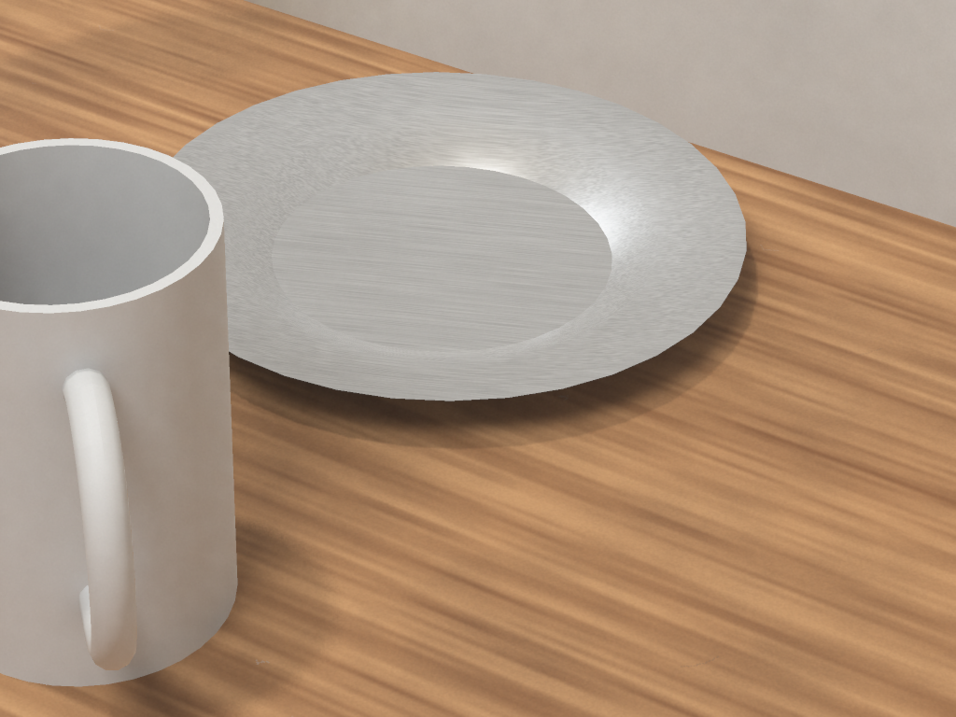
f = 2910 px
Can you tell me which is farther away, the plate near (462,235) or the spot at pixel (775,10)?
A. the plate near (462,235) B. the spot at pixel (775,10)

B

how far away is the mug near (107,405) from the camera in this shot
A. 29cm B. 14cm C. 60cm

C

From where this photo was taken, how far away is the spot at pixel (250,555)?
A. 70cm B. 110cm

A

